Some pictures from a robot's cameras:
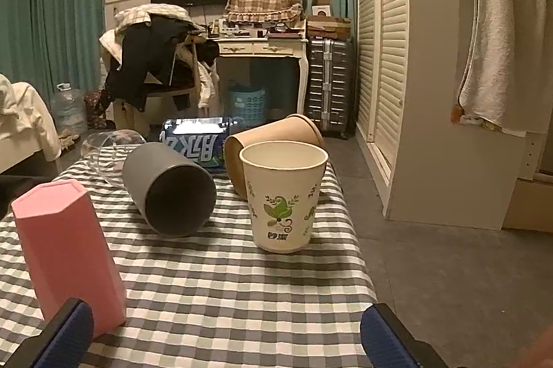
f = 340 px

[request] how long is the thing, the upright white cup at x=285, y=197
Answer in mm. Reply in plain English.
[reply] Roughly 100 mm at its longest.
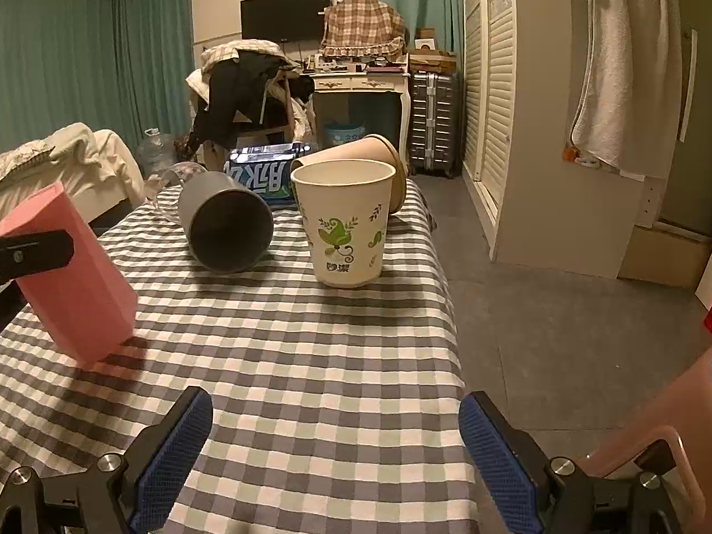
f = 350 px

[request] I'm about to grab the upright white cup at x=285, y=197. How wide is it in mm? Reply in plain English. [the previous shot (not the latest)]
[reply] Somewhere near 58 mm.
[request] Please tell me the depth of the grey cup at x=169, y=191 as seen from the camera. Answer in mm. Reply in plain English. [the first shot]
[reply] Depth: 351 mm.
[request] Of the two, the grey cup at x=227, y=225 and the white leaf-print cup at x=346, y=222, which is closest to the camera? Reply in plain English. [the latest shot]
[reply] The white leaf-print cup, by the look of it.
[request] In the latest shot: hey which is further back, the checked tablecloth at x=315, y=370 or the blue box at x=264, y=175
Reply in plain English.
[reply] I'd go with the blue box.
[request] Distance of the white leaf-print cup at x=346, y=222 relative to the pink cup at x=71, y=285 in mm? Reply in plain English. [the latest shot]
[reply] roughly 168 mm
